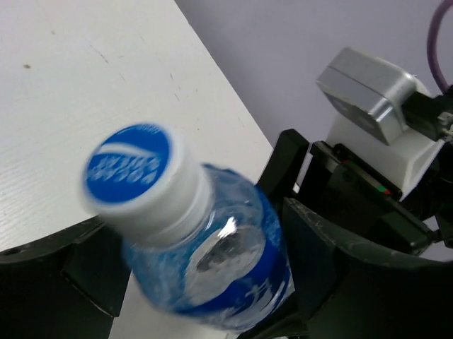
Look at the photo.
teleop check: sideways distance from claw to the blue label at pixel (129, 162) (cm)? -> Left by 1.8 centimeters.
